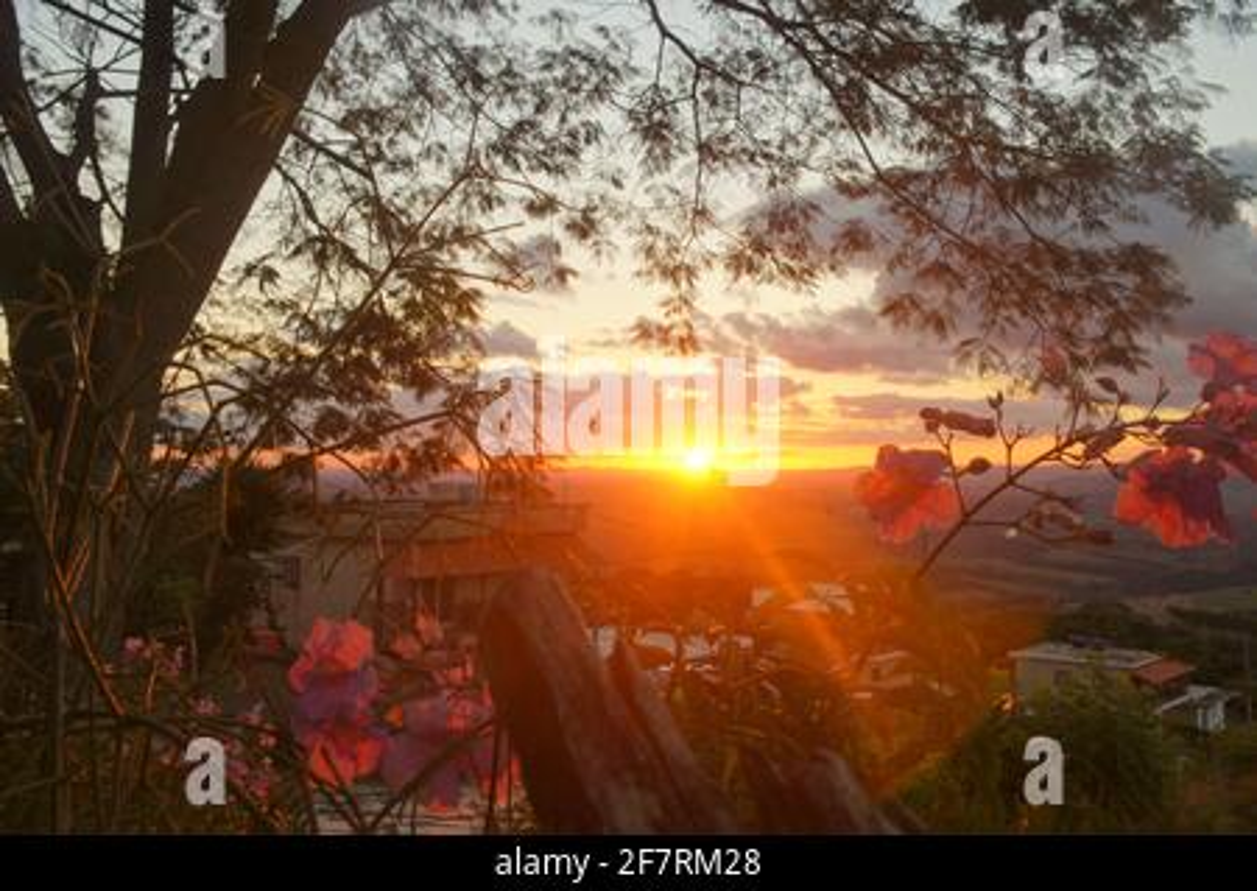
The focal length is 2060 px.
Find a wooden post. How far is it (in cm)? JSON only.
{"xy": [629, 735], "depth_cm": 207.3}
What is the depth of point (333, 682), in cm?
258.2
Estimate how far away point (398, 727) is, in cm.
264.4
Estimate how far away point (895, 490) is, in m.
2.746
